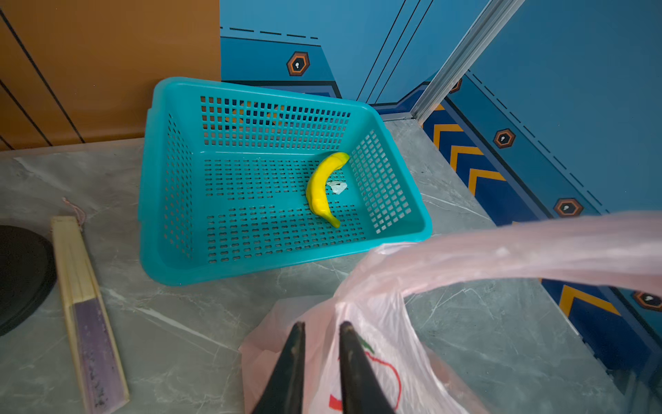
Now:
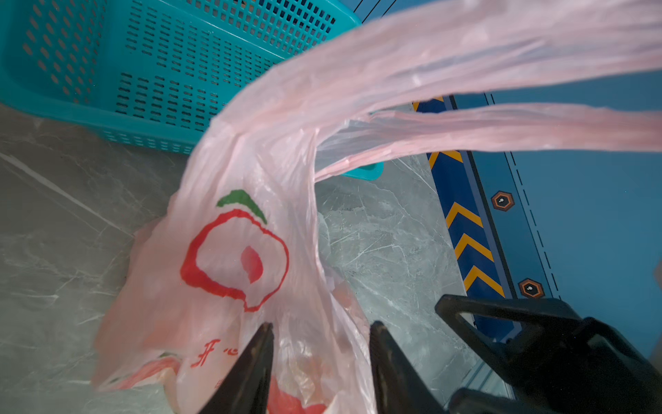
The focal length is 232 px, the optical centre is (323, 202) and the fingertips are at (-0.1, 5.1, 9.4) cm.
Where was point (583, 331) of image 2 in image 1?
out of view
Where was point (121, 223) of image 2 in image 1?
[228, 342]
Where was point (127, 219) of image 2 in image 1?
[231, 336]
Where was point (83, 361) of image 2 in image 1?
out of view
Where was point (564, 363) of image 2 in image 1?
out of view
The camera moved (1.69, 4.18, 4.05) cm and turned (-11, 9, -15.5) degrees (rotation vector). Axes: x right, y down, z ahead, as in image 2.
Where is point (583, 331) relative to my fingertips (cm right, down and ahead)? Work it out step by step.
Same point in image 1: out of view, so can't triangulate
Depth ≈ 15.0 cm
Right of the camera ≈ 16.8 cm
Down from the camera ≈ 7.8 cm
Offset = (right, down, depth) − fingertips = (16.8, 7.8, 15.0) − (-0.1, 5.1, 9.4) = (16.9, 2.7, 5.6) cm
Between the fingers? no
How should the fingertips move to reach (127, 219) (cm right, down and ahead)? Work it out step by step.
Same point in image 1: (231, 336)
Lens distortion: small
With the camera's turn undone = (231, 336) rotated by (11, -9, 15.5) degrees = (168, 258)
Shift in x = 168 − 127 = 41 px
Pixels from centre = 168 − 323 = -155 px
Depth = (focal length × move right − pixels from centre × move ahead) ÷ shift = (232 × 1.69 − (-155) × 4.05) ÷ 41 = (392.08 − (-627.75)) ÷ 41 = 1019.83 ÷ 41 = 24.9 cm
Right of the camera = (x − centre x) × depth ÷ focal length = (127 − 323) × 24.9 ÷ 232 = -21.0 cm
Down from the camera = (y − centre y) × depth ÷ focal length = (219 − 202) × 24.9 ÷ 232 = 1.8 cm
Offset = (right, down, depth) − fingertips = (-21.0, 1.8, 24.9) − (-0.1, 5.1, 9.4) = (-20.9, -3.3, 15.5) cm
Between the fingers? no
